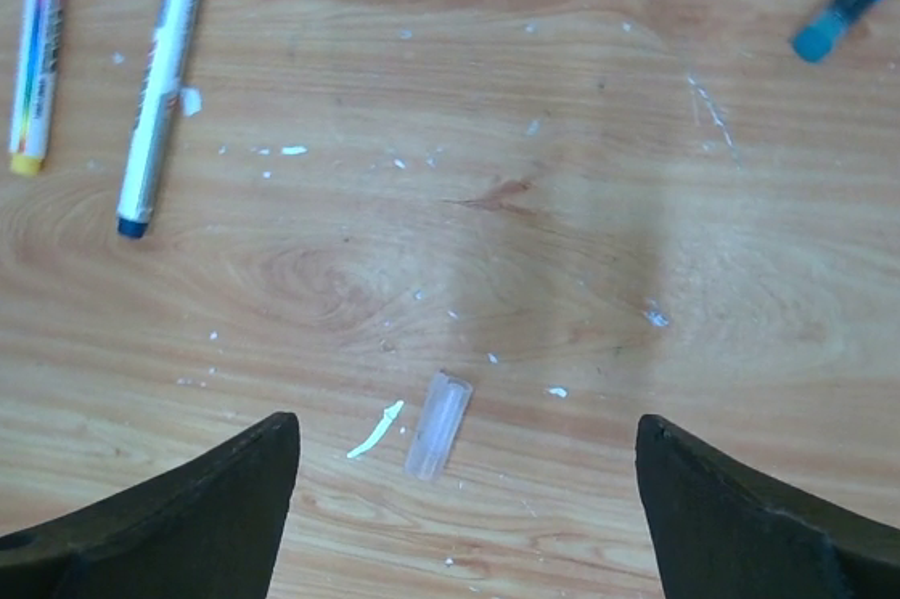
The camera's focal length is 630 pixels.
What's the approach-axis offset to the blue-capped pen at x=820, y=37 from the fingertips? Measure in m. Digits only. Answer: 0.098
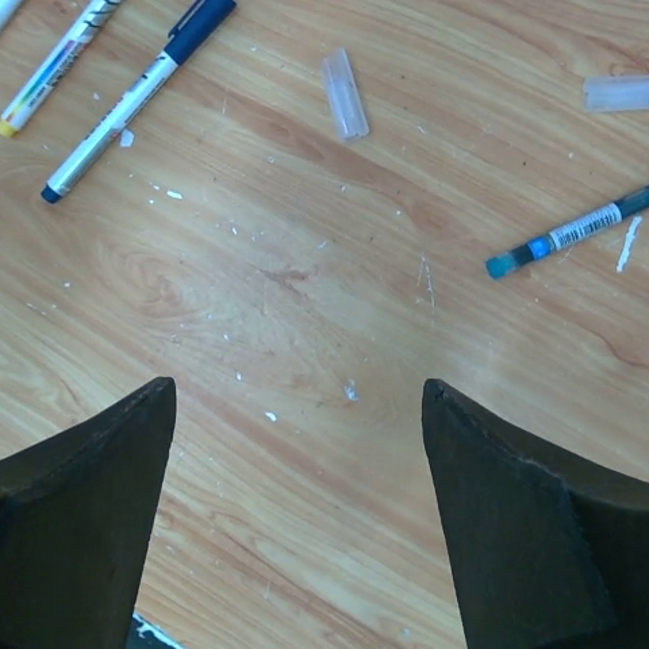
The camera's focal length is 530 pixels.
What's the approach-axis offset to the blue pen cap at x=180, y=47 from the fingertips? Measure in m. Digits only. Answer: 0.192
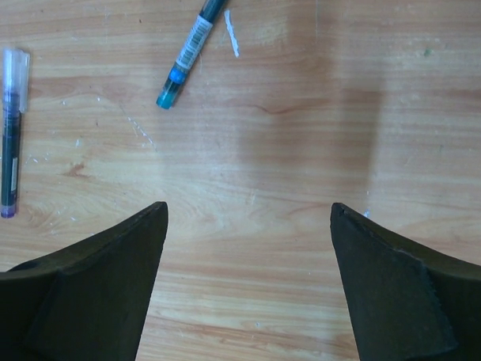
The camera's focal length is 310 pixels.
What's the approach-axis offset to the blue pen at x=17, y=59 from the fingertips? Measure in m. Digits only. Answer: 0.111
